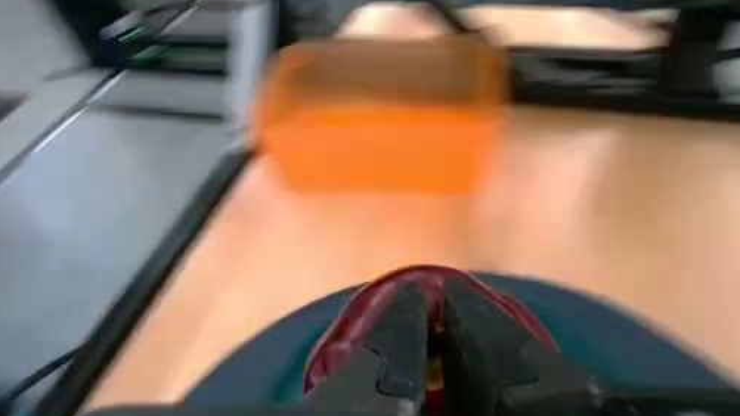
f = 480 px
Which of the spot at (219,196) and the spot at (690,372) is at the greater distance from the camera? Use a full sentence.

Checking the spot at (219,196) against the spot at (690,372), the farther from the camera turns out to be the spot at (219,196).

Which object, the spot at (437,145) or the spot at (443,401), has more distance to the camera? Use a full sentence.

Of the spot at (437,145) and the spot at (443,401), the more distant from the viewpoint is the spot at (437,145).

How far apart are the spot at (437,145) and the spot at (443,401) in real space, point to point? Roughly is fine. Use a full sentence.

The vector from the spot at (437,145) to the spot at (443,401) has a length of 275 mm.

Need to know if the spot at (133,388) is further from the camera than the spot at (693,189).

No.

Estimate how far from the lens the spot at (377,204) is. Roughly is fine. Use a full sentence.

The distance between the lens and the spot at (377,204) is 382 mm.

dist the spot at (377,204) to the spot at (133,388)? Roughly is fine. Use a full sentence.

The Euclidean distance from the spot at (377,204) to the spot at (133,388) measures 212 mm.

